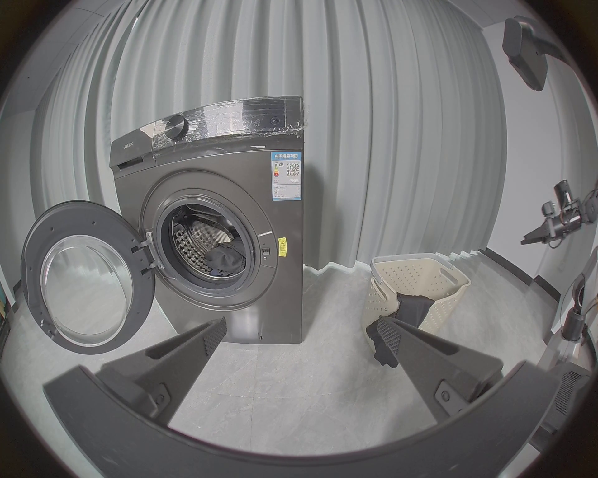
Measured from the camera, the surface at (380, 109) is 0.735 m away.
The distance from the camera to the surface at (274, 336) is 0.580 m.
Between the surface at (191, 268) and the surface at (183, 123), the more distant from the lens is the surface at (191, 268).
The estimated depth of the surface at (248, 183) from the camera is 0.350 m.
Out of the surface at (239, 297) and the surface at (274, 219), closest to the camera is the surface at (274, 219).
